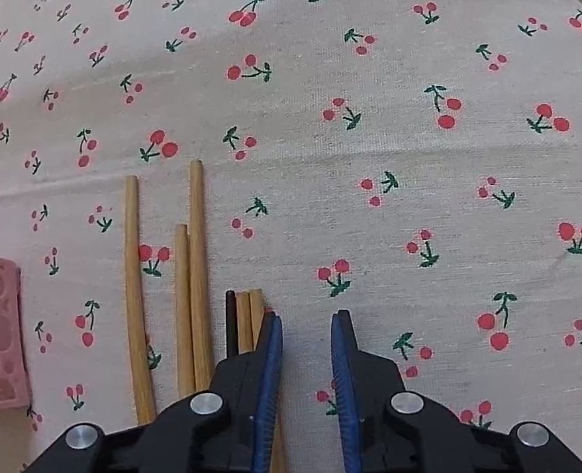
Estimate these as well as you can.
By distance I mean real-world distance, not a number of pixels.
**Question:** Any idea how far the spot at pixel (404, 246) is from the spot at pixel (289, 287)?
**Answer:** approx. 4.0 centimeters

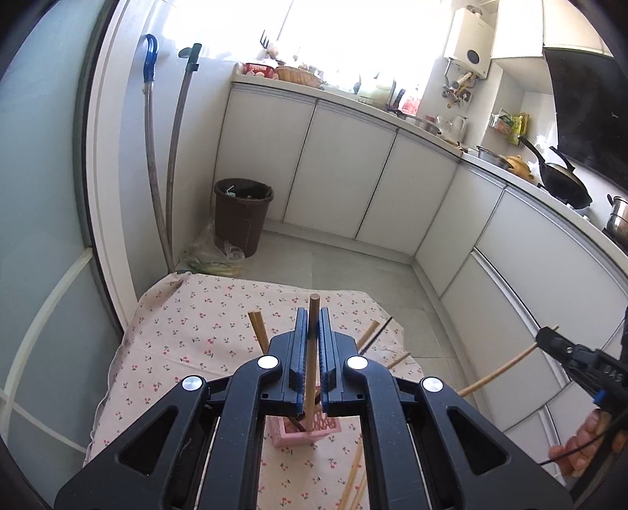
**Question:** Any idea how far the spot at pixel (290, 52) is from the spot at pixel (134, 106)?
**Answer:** approx. 138.0 centimeters

